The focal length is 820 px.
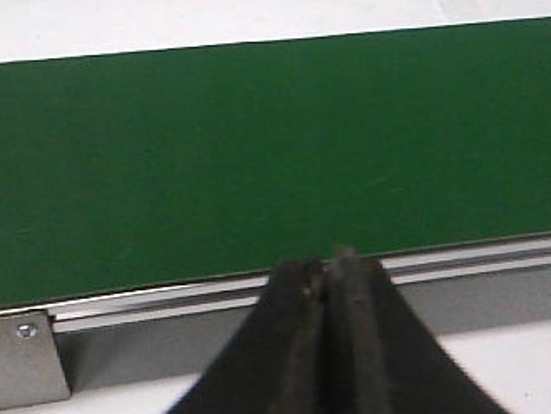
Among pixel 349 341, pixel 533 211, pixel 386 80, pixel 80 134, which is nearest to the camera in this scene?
pixel 349 341

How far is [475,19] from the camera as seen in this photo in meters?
0.566

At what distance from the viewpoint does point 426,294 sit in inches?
16.48

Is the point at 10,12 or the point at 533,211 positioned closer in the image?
the point at 533,211

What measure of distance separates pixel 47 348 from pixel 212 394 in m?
0.280

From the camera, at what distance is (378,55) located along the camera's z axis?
432 millimetres

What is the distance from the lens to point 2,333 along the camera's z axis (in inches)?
13.19

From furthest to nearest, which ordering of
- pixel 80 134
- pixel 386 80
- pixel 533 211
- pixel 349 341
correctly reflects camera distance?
pixel 386 80 → pixel 80 134 → pixel 533 211 → pixel 349 341

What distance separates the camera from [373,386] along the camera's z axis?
0.085 meters

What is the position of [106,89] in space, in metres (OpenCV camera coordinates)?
(-0.085, -0.059, 0.412)

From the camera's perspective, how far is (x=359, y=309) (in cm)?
10.2

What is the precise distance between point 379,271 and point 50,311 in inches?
9.61

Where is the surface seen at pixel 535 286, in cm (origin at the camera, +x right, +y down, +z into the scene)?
(13.4, 4.1, 42.1)

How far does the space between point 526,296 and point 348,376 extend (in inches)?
13.61

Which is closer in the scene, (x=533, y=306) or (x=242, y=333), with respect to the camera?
(x=242, y=333)

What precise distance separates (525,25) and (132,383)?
0.925ft

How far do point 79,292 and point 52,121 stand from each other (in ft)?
0.333

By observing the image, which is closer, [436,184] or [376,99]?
[436,184]

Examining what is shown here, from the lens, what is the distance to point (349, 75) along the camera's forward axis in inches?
16.57

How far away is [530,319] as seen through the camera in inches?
16.10

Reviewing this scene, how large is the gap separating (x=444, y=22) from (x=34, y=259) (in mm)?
343

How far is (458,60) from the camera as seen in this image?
1.412 feet

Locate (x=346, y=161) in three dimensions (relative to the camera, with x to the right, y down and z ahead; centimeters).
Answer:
(3.3, -2.1, 38.2)
